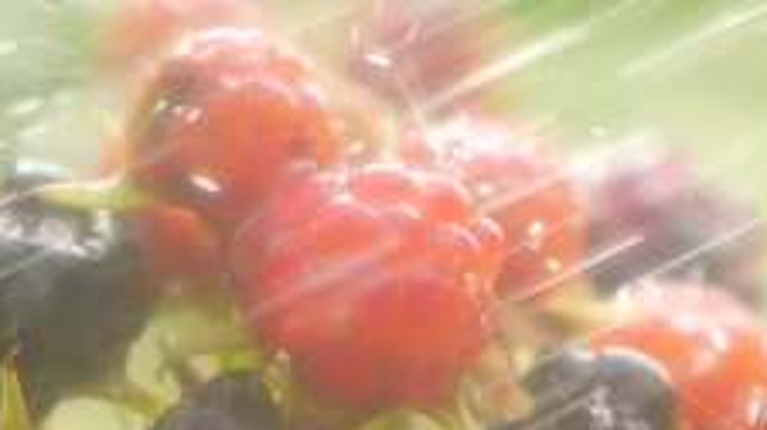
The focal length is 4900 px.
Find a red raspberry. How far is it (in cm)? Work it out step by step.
Position in the image: (373, 281)
Endpoints: (243, 230), (489, 332)
Apparent size = sqrt((489 - 243)^2 + (332 - 230)^2) = 266 px
Physical size: about 1.4 cm
Distance = focal length * physical size / apparent size = 4900 * 1.4 / 266 = 25.8 cm
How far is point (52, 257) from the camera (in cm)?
26.5
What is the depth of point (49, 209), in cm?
27.0
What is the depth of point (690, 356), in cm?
27.6
